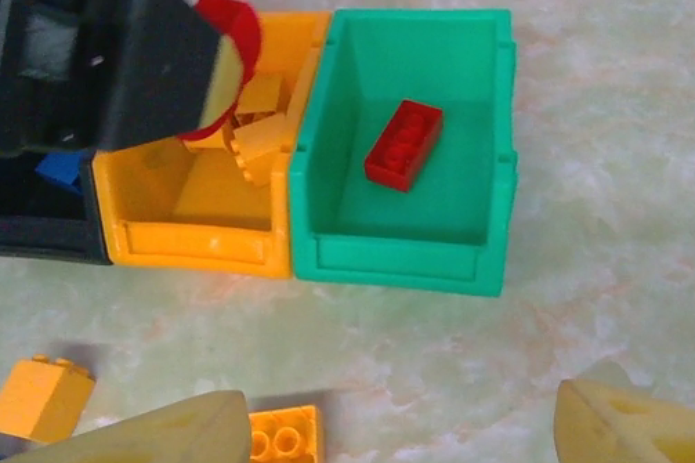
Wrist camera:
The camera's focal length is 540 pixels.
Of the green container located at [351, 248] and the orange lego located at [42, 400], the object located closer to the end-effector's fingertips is the green container.
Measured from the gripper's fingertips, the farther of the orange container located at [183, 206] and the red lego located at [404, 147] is the orange container.
